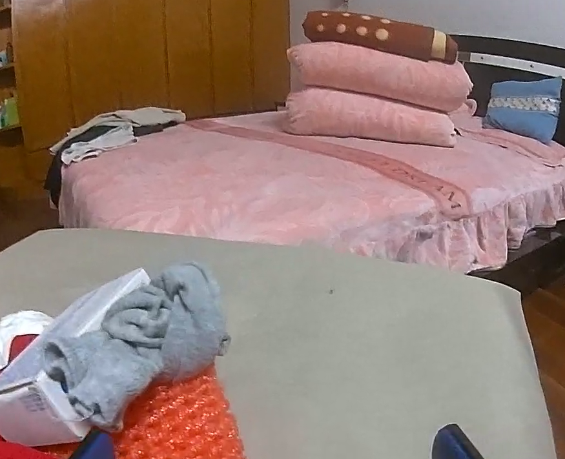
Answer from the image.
the surface at (232, 344) distance to camera ... 0.254 meters.
additional distance the surface at (32, 172) beyond the surface at (201, 246) ... 2.213 meters.
closer: the surface at (365, 193) or the surface at (482, 183) ... The surface at (365, 193).
the surface at (19, 383) depth estimate ... 0.118 meters.
